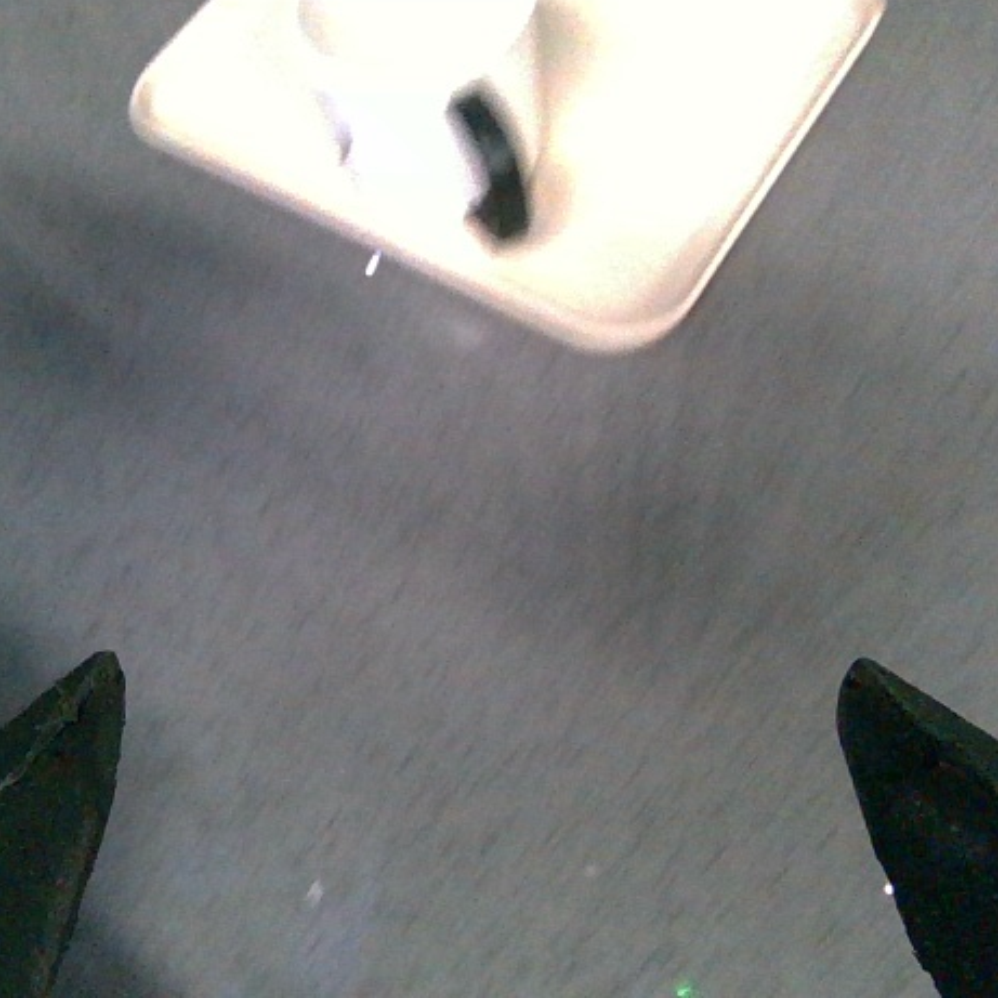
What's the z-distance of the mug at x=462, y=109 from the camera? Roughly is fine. The z-distance from the camera to the mug at x=462, y=109 is 30 centimetres.
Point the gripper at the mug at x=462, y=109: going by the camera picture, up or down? To be aimed dead at the mug at x=462, y=109, I should move in my camera view up.
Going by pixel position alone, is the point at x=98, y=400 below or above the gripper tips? The point at x=98, y=400 appears above the gripper tips in the photo.
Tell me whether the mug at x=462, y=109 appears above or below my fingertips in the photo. The mug at x=462, y=109 appears above the fingertips in the photo.
